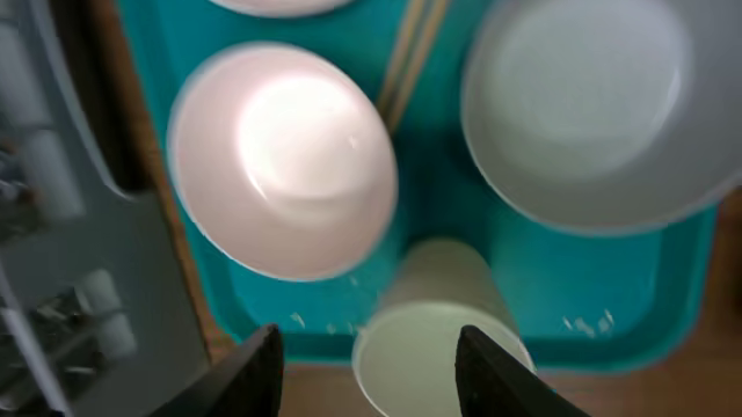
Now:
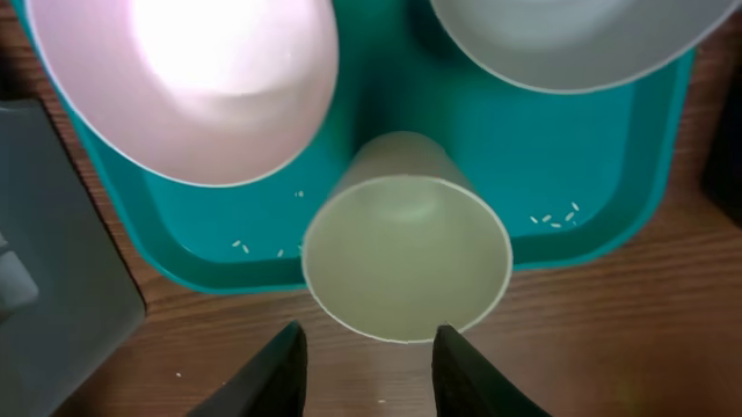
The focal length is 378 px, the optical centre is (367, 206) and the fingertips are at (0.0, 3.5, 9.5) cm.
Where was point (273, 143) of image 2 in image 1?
[336, 244]
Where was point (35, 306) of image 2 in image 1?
[131, 359]
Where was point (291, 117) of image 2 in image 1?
[353, 223]
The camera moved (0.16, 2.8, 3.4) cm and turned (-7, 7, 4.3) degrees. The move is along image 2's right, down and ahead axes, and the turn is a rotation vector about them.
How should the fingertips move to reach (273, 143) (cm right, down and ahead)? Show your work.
Same point in image 1: (336, 244)
Lens distortion: small
With the camera's turn undone = (336, 244) rotated by (7, -7, -4.3) degrees = (290, 202)
Parallax in y = 202 - 143 = 59 px
Pixels from centre = 202 - 206 = -4 px
Depth = (focal length * move down - pixels from centre * move ahead) / parallax = (378 * 2.8 - (-4) * 3.4) / 59 = (1058.4 - (-13.6)) / 59 = 1072 / 59 = 18.2 cm
Right of the camera = (x - centre x) * depth / focal length = (273 - 367) * 18.2 / 378 = -4.5 cm
Down from the camera = (y - centre y) * depth / focal length = (143 - 206) * 18.2 / 378 = -3.0 cm
Offset = (right, down, depth) - fingertips = (-4.5, -3.0, 18.2) - (0.0, 3.5, 9.5) = (-4.5, -6.5, 8.7) cm
Is that point where the fingertips would close? no
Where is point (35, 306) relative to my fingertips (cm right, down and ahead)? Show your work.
Same point in image 1: (131, 359)
Lens distortion: small
With the camera's turn undone = (131, 359) rotated by (7, -7, -4.3) degrees = (86, 337)
Parallax in x = 86 - 35 = 51 px
Pixels from centre = 86 - 367 = -281 px
Depth = (focal length * move right - pixels from centre * move ahead) / parallax = (378 * 0.16 - (-281) * 3.4) / 51 = (60.48 - (-955.4)) / 51 = 1015.88 / 51 = 19.9 cm
Right of the camera: about -17.7 cm
Down from the camera: about 5.4 cm
Offset = (right, down, depth) - fingertips = (-17.7, 5.4, 19.9) - (0.0, 3.5, 9.5) = (-17.7, 1.9, 10.4) cm
Is that point where the fingertips would close? no
